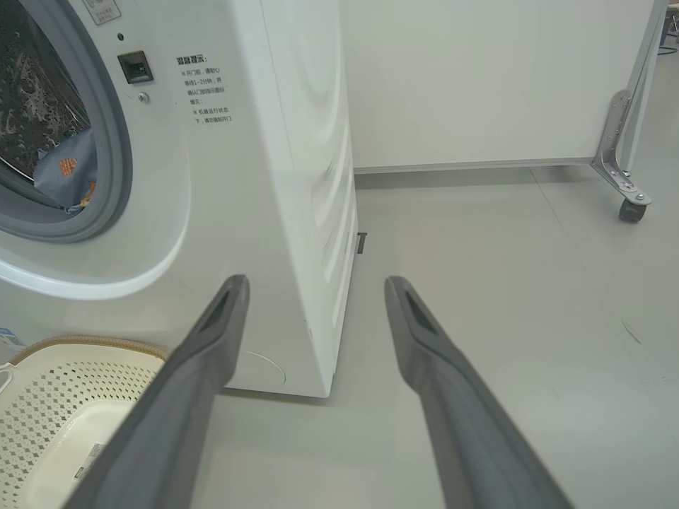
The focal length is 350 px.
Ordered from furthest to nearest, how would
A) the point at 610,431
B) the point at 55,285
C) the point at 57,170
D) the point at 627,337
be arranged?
the point at 627,337
the point at 610,431
the point at 55,285
the point at 57,170

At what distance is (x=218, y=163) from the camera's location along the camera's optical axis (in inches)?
10.41

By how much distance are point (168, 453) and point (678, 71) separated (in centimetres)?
230.3

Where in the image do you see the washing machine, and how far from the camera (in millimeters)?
(247, 177), 271 millimeters

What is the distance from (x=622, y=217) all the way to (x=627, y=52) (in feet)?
1.10

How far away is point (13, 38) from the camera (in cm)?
41.9

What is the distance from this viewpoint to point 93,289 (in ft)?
1.33

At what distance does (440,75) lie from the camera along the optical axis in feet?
2.55

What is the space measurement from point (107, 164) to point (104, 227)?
8.7 centimetres

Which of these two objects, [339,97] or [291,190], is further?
[339,97]

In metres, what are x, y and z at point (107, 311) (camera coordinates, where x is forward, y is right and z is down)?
(0.412, -0.298, 0.074)

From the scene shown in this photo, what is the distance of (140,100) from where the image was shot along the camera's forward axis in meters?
0.25

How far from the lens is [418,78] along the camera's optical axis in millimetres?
786

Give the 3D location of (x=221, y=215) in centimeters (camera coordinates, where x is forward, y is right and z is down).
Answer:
(29.7, -10.5, -3.5)

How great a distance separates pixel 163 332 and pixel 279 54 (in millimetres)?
357

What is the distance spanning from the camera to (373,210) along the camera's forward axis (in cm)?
92.5

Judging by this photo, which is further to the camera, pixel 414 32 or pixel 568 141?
pixel 568 141

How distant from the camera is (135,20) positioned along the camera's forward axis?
0.716ft
